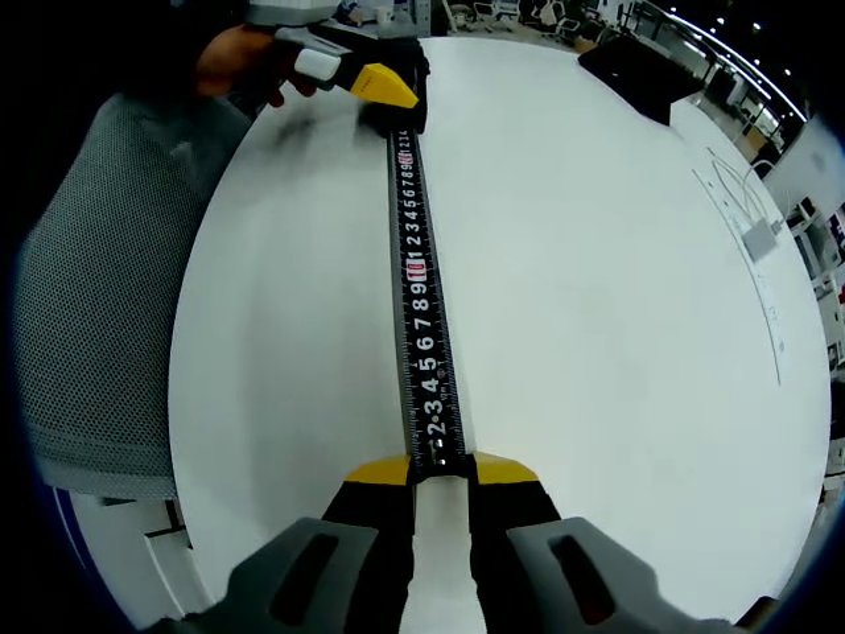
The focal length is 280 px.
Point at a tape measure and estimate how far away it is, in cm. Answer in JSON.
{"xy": [427, 369], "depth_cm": 12.6}
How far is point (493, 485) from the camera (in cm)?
7.9
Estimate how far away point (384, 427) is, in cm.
13.0
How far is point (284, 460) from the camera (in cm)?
12.4
